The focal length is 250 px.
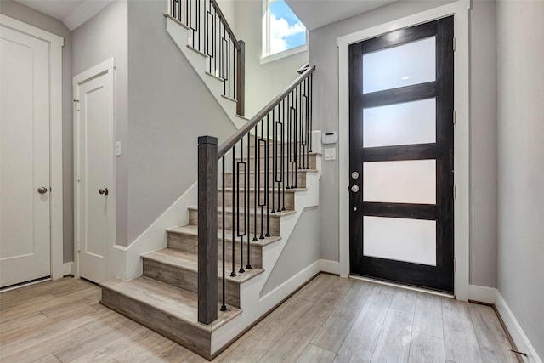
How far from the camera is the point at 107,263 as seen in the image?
238 centimetres

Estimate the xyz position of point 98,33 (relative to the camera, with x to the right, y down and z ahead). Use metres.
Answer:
(-1.72, -1.46, 2.49)

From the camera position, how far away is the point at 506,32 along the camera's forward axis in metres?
1.77

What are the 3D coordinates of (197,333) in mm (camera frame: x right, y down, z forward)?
(-429, 878, 1457)

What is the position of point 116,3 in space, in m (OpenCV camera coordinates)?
(-1.40, -1.60, 2.28)

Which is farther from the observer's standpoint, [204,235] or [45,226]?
[45,226]

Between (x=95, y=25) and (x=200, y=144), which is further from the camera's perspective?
(x=95, y=25)

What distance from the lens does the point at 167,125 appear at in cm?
251

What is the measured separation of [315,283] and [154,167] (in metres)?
1.92

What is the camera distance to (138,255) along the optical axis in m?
2.24

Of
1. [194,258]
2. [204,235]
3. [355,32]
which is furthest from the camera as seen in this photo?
[355,32]

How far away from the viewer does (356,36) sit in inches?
101

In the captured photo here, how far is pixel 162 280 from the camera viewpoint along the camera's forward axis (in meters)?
2.09

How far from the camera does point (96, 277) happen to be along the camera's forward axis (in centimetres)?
253

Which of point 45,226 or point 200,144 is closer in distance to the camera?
point 200,144

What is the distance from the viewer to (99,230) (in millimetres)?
2521

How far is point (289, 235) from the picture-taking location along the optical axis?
2.17 metres

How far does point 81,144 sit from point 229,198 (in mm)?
1733

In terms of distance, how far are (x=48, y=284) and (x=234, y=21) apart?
191 inches

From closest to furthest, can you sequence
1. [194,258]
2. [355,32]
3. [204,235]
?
[204,235] < [194,258] < [355,32]

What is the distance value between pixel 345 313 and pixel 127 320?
62.8 inches

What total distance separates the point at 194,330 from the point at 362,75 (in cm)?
263

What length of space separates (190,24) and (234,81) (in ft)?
2.85
